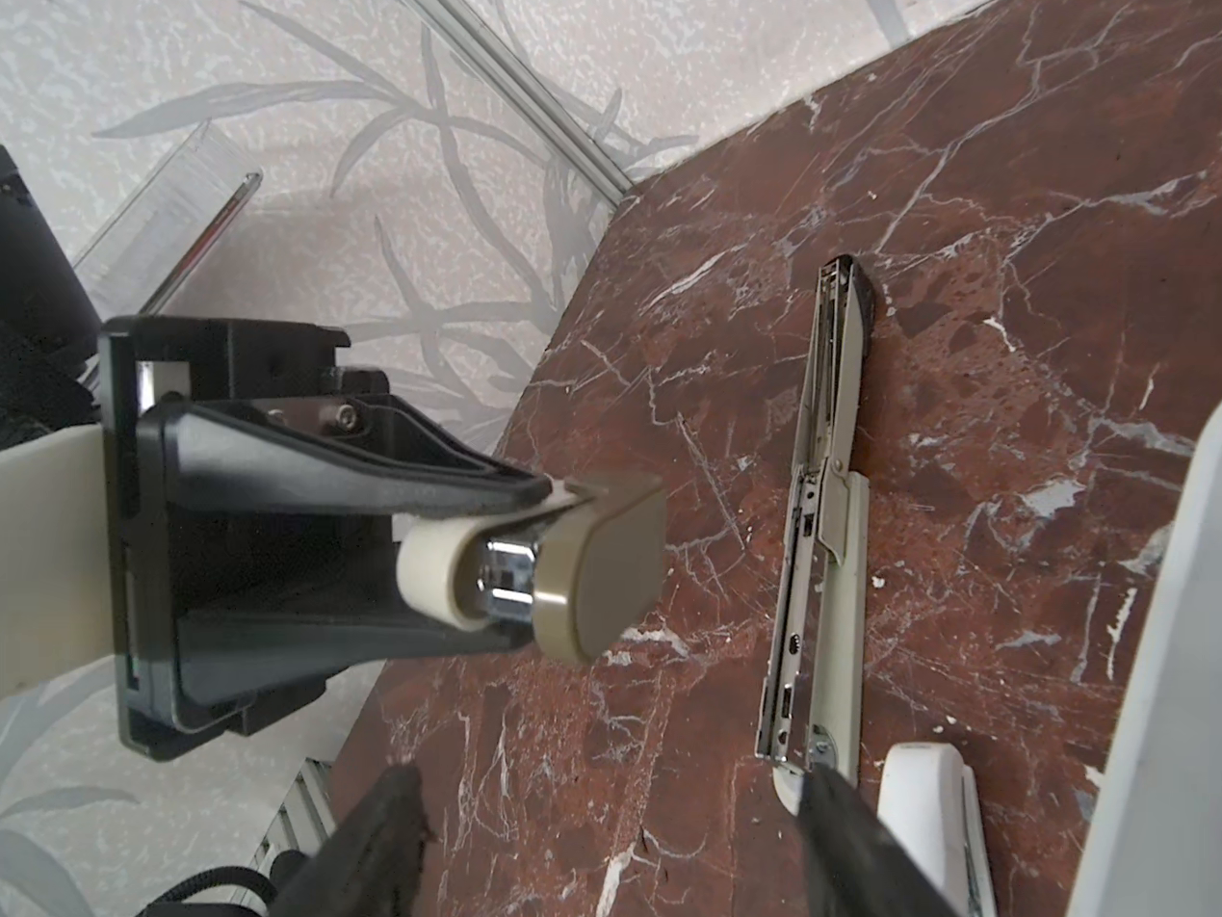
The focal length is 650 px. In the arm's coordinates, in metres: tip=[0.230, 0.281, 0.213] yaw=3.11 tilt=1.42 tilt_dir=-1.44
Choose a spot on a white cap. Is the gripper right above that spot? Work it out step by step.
White cap: at (934, 802)
Going straight down, the gripper lands: below the picture
Error right in the picture ≈ -0.017 m
Error up in the picture ≈ 0.052 m
Picture right, in the arm's axes = (cos(yaw), sin(yaw)) = (cos(3.11), sin(3.11)) = (-1.000, 0.032)
Picture up, in the arm's axes = (-sin(yaw), cos(yaw)) = (-0.032, -1.000)
Move = error right · picture right + error up · picture up = -0.017 · (-1.000, 0.032) + 0.052 · (-0.032, -1.000) = (0.015, -0.053) m
Target = tip + move = (0.230, 0.281) + (0.015, -0.053) = (0.245, 0.228) m
Distance to move = √(0.015² + (-0.053)²) = 0.055 m
Lined up (within 0.02 m)? 0.055 ≥ 0.02, so no
